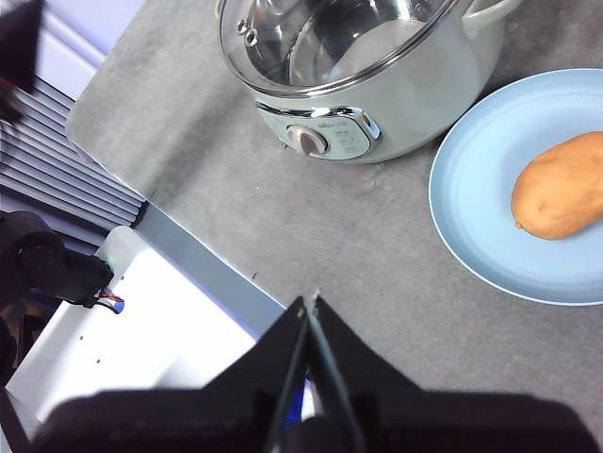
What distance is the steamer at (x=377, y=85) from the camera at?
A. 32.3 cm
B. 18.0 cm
A
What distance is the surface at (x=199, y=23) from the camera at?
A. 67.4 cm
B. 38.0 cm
A
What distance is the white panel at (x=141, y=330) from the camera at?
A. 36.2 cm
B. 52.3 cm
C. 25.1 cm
B
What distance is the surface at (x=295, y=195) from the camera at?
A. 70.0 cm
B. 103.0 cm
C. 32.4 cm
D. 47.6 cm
D
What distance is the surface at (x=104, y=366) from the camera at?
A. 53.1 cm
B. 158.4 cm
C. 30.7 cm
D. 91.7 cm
A
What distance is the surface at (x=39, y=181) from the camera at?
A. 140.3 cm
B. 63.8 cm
A
